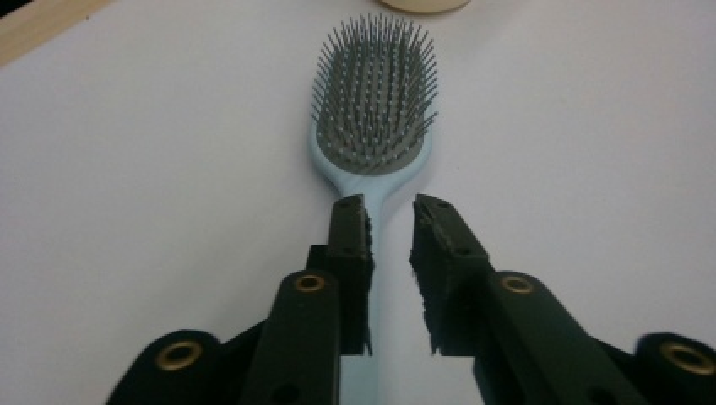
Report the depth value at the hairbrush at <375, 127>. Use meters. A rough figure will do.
0.20 meters
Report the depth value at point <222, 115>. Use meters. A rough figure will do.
0.24 meters
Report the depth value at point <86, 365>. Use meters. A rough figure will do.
0.17 meters
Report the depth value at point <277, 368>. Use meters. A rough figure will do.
0.05 meters
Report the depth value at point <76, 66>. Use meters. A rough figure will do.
0.27 meters
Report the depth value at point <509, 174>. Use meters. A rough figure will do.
0.22 meters
